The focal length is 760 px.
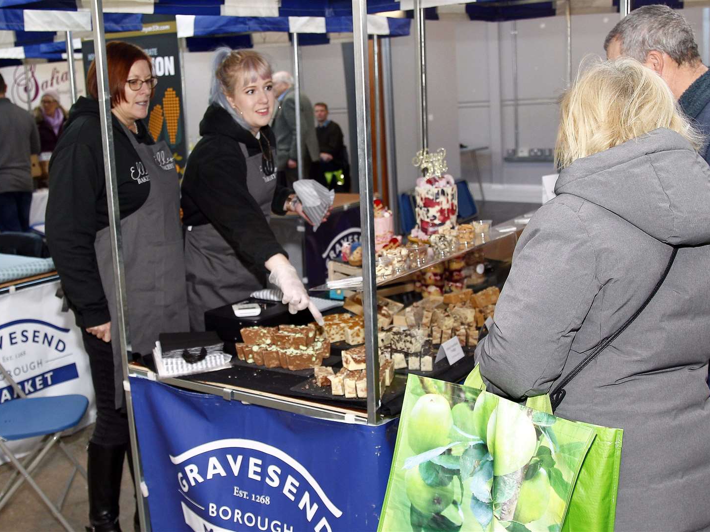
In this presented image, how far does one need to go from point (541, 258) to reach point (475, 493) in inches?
20.3

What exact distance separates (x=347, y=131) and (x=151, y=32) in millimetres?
5401

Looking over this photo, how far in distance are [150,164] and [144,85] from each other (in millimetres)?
281

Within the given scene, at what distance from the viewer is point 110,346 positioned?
8.92 ft

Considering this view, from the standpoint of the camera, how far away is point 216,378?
2347 millimetres

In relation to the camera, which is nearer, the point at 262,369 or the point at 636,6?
the point at 262,369

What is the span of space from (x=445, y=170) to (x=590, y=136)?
142 centimetres

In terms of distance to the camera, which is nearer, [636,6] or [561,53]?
[636,6]

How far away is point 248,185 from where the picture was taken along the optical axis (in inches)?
114

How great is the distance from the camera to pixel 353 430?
2.05m

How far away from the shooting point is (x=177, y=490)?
8.20ft

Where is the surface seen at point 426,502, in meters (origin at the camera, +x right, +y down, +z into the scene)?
(0.15, 0.51, 1.66)

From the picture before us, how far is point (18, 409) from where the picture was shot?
320cm

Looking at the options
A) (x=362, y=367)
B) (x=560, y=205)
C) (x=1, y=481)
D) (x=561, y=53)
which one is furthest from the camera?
(x=561, y=53)

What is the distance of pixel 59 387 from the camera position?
13.5 ft

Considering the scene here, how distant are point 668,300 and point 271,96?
1753mm

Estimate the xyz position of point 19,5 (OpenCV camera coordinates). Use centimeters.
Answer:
(-111, -86, 252)

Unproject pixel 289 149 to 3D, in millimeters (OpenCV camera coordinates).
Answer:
(-665, -1191, 7756)

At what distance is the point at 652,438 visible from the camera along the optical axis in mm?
1572

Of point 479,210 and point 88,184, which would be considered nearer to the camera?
point 88,184

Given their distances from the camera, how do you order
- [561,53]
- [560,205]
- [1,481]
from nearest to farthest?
[560,205] → [1,481] → [561,53]

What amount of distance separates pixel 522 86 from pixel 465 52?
107 cm

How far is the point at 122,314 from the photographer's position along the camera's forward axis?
8.20 ft
